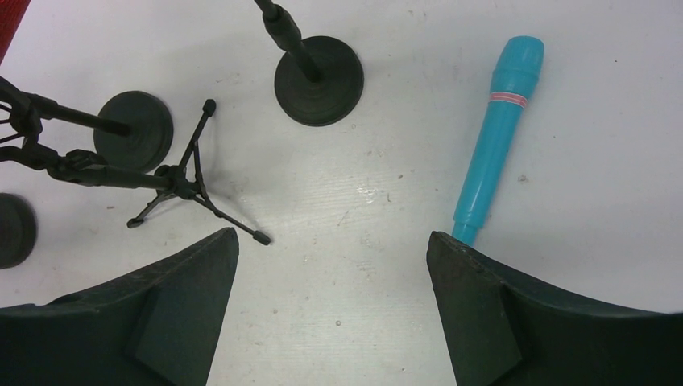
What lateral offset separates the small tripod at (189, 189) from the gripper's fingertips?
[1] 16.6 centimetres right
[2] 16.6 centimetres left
2
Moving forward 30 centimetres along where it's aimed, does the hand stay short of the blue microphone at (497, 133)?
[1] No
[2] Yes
1
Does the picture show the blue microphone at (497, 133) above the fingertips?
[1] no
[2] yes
2
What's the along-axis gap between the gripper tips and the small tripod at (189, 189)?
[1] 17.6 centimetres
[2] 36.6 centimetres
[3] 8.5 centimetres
1
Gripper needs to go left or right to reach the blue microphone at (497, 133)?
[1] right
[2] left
1
